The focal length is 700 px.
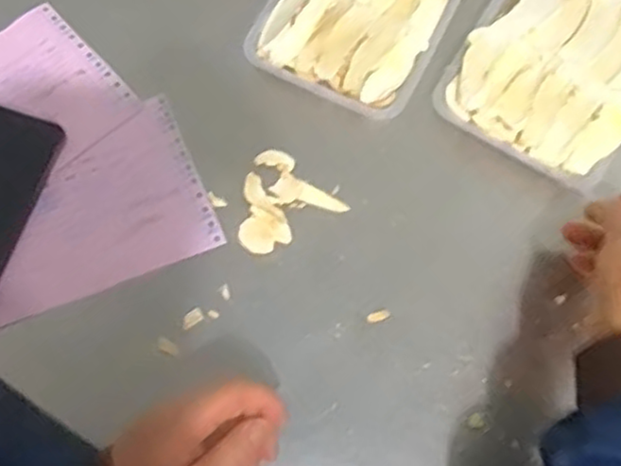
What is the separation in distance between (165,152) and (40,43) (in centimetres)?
14.6

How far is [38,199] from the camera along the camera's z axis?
1.667 ft

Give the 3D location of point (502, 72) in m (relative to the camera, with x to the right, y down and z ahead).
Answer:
(0.143, -0.122, 0.558)

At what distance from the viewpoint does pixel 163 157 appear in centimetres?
53.5

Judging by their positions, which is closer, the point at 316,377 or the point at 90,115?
the point at 316,377

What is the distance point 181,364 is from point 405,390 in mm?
155

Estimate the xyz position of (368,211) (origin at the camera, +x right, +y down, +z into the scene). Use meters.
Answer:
(0.042, -0.016, 0.540)

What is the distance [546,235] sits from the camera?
54.6 centimetres

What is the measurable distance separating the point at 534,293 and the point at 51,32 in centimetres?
42.9

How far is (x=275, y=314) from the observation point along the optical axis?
502 millimetres

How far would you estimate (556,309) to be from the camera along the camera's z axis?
0.527 metres

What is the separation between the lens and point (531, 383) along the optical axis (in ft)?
1.654

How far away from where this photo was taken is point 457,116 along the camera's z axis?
556 mm

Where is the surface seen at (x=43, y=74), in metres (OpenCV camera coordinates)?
(-0.217, -0.129, 0.547)

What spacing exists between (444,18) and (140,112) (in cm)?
25.7

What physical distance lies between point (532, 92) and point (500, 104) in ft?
0.084

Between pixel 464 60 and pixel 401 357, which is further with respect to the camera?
pixel 464 60

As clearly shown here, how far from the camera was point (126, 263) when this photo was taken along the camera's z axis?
501 mm

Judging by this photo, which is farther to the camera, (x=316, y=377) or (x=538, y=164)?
(x=538, y=164)

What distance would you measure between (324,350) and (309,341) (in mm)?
12

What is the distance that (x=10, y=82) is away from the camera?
0.541 metres
